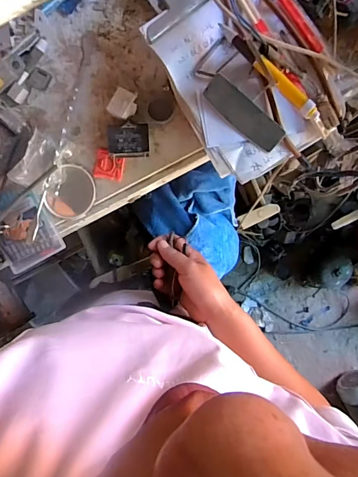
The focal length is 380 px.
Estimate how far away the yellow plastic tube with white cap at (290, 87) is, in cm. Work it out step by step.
Opposite edges: (256, 60), (314, 118)
Real size ≈ 7.7 cm
Size in the image = √((314 - 256)² + (118 - 60)²) = 82 px
Depth = focal length · real size / size in the image = 380 · 7.7 / 82 = 35.7 cm
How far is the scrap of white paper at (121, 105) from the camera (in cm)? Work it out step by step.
Opposite edges: (129, 90), (117, 118)
Real size ≈ 3.5 cm
Size in the image = √((129 - 117)² + (118 - 90)²) = 30 px
Depth = focal length · real size / size in the image = 380 · 3.5 / 30 = 44.3 cm
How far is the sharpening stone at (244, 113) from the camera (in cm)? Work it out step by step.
Opposite edges: (208, 83), (277, 144)
Real size ≈ 9.0 cm
Size in the image = √((277 - 208)² + (144 - 83)²) = 92 px
Depth = focal length · real size / size in the image = 380 · 9.0 / 92 = 37.2 cm
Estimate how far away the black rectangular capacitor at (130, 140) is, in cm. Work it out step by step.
Opposite edges: (107, 140), (149, 140)
Real size ≈ 4.9 cm
Size in the image = 149 - 107 = 42 px
Depth = focal length · real size / size in the image = 380 · 4.9 / 42 = 44.3 cm
